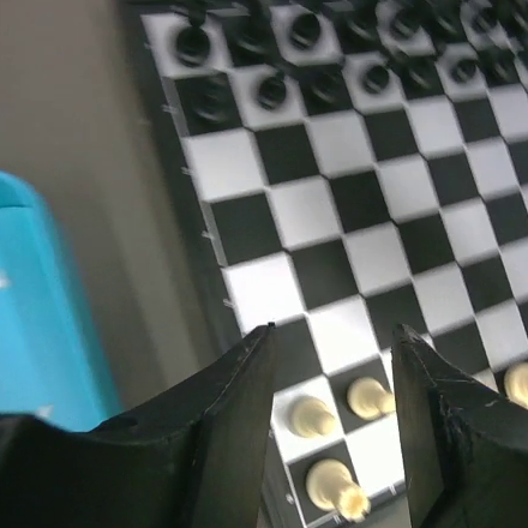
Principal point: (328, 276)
Please provide the camera-relative position of the cream-white pawn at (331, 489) as an (x, y, z) triple in cm, using the convention x right, y down, z forward.
(0.1, 10.4, 23.0)

